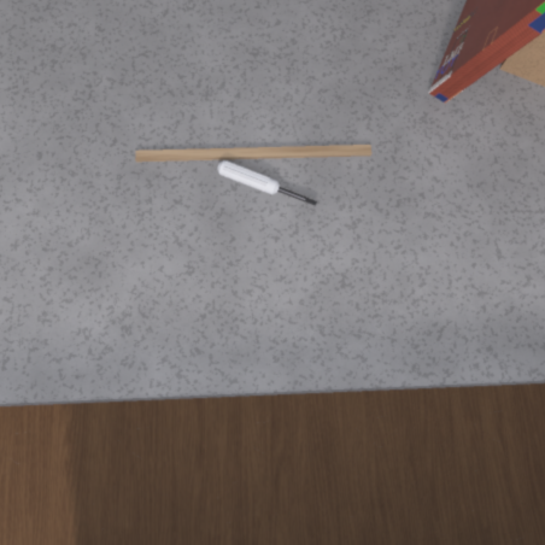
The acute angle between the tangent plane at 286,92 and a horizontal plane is 0°.
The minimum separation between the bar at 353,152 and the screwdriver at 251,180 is 0.5 centimeters.
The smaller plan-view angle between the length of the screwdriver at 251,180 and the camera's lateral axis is 22°.
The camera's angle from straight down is 16°.
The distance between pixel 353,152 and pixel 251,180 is 9.5 centimeters.
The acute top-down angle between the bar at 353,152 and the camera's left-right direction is 3°.
